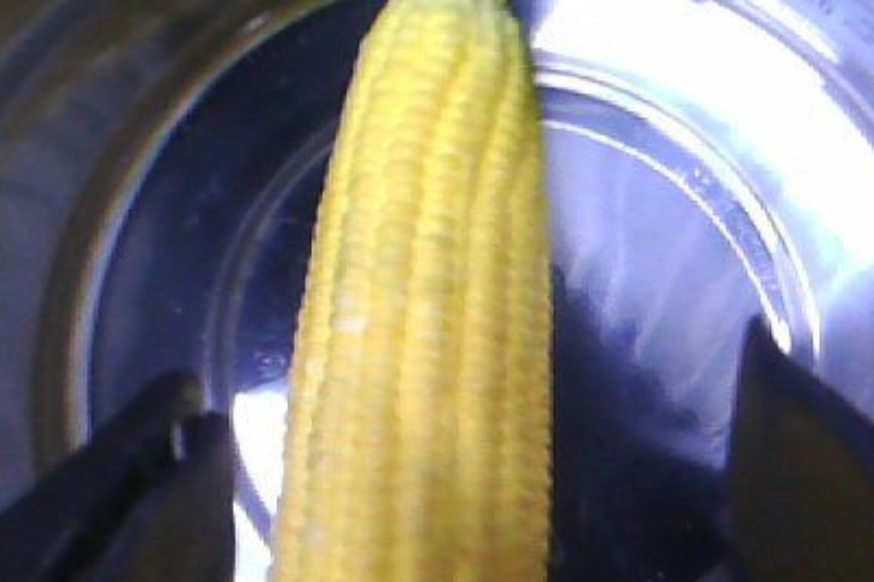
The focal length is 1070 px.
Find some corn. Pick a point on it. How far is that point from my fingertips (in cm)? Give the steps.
Where the fingertips would meet: pixel (480, 443), depth ≈ 11.7 cm
Corn: pixel (415, 393), depth ≈ 15.7 cm
Forward = object depth − fingertip depth = 15.7 − 11.7 = 4.0 cm
Right of the fingertips ≈ -0.8 cm
Down from the fingertips ≈ 0.4 cm
Total distance = √(forward² + right² + down²) = √(4.0² + (-0.8)² + 0.4²) = 4.1 cm
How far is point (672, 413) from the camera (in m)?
0.229
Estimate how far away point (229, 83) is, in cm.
23.5
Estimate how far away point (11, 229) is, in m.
0.201
